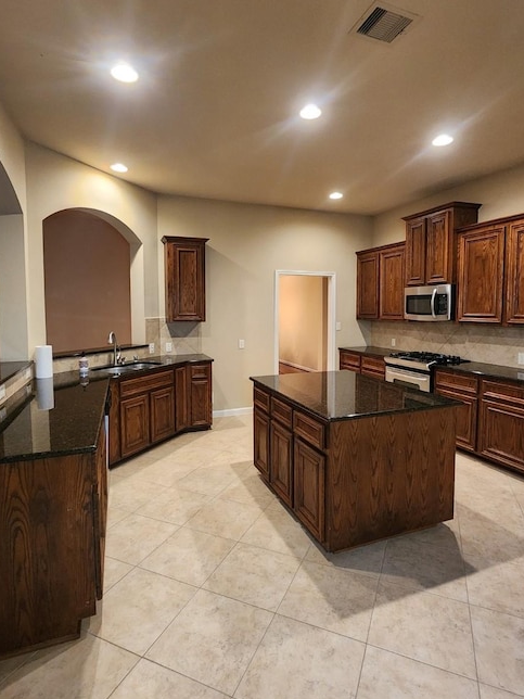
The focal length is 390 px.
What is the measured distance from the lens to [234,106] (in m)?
2.76

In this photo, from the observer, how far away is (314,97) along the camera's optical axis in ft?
8.59

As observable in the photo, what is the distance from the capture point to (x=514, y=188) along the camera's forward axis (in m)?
3.95

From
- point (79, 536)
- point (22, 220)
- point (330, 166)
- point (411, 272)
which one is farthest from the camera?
point (411, 272)

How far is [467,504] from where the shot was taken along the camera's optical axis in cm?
306

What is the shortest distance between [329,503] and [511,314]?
107 inches

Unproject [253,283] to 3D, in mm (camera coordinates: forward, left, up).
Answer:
(5568, 119, 942)

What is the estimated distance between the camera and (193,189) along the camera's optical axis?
15.8 feet

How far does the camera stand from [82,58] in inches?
86.1

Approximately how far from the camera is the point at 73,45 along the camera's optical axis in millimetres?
2071

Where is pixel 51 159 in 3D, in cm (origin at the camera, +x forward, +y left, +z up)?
(353, 190, 173)

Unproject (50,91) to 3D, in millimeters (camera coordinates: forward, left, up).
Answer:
(2553, 1388, 1696)

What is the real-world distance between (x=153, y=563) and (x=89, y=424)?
938 millimetres

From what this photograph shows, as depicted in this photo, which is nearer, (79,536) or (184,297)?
(79,536)

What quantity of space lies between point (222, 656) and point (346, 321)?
16.6ft

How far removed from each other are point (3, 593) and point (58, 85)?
284 centimetres

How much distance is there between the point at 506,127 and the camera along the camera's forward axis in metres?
3.09

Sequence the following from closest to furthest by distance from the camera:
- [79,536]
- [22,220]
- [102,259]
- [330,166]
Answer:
[79,536]
[22,220]
[330,166]
[102,259]

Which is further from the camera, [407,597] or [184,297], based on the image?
[184,297]

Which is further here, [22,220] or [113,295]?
[113,295]

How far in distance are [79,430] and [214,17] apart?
7.15 ft

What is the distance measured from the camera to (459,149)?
11.6 ft

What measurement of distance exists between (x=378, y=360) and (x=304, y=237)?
6.96 feet
